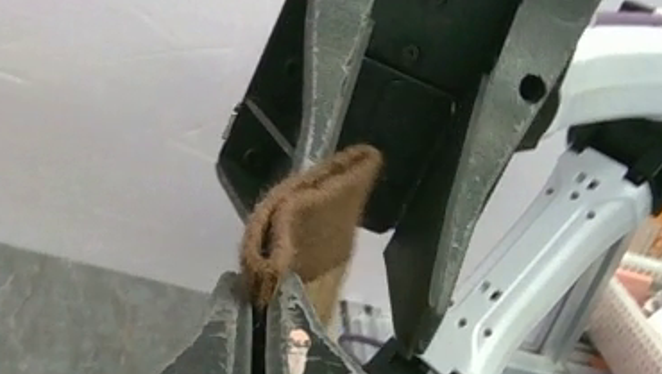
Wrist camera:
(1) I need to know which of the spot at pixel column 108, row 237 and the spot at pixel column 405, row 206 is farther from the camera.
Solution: spot at pixel column 108, row 237
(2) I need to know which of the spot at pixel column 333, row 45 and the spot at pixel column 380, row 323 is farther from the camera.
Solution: spot at pixel column 380, row 323
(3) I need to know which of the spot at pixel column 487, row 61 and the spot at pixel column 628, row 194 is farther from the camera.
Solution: spot at pixel column 628, row 194
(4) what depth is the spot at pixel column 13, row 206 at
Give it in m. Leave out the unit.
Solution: 0.799
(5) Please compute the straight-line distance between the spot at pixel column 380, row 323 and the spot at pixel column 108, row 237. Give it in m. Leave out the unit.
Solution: 0.313
